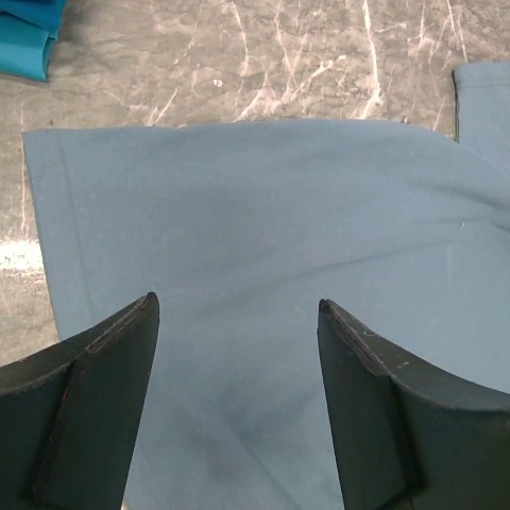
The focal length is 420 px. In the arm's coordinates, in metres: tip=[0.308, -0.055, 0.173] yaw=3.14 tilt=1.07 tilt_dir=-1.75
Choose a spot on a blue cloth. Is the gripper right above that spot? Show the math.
Blue cloth: pixel (5, 36)
Spot straight below the gripper: (179, 316)
Offset right in the picture ≈ -0.122 m
Offset up in the picture ≈ 0.176 m
Picture right, in the arm's axes = (cos(yaw), sin(yaw)) = (cos(3.14), sin(3.14)) = (-1.000, 0.002)
Picture up, in the arm's axes = (-sin(yaw), cos(yaw)) = (-0.002, -1.000)
Move = offset right × picture right + offset up × picture up = -0.122 × (-1.000, 0.002) + 0.176 × (-0.002, -1.000) = (0.122, -0.176) m
Target = tip + move = (0.308, -0.055) + (0.122, -0.176) = (0.430, -0.231) m
Length of the move = √(0.122² + (-0.176)²) = 0.214 m
Lined up (within 0.02 m)? 0.214 ≥ 0.02, so no
